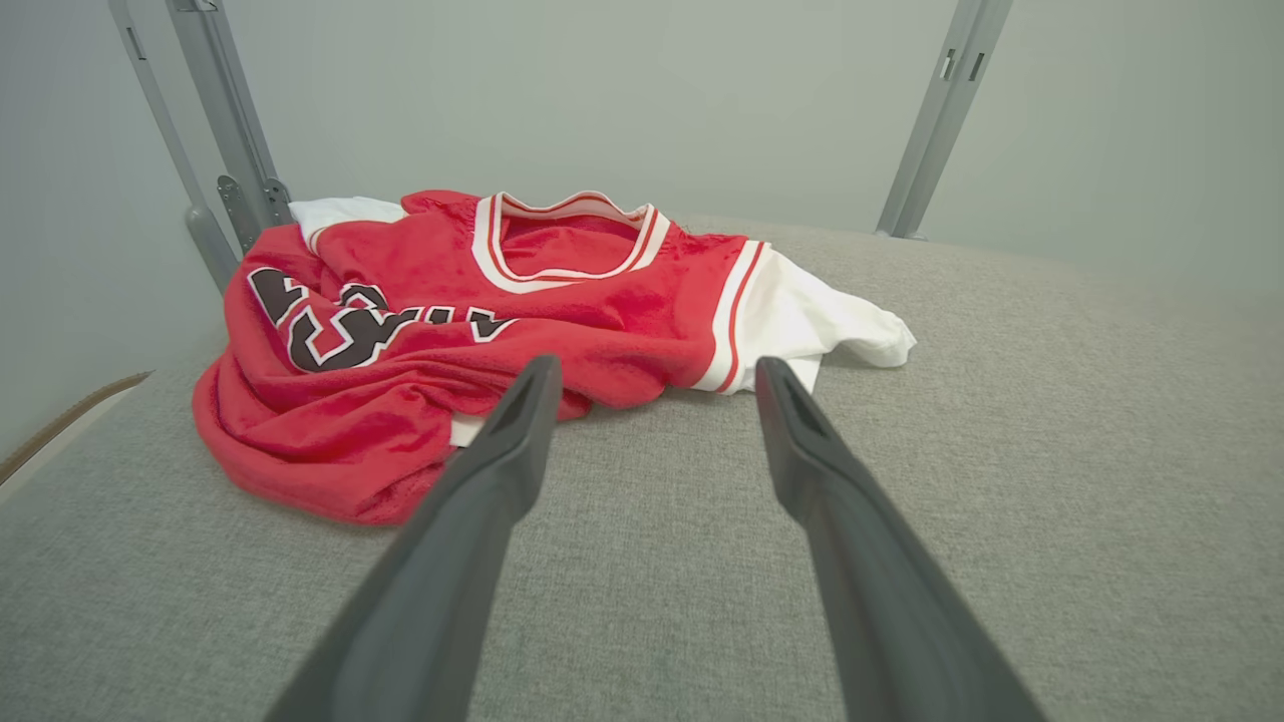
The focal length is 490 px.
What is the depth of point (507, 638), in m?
0.148
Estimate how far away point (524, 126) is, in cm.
64.5
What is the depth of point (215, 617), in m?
0.144
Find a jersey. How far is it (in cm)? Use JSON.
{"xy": [561, 291], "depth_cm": 24.6}
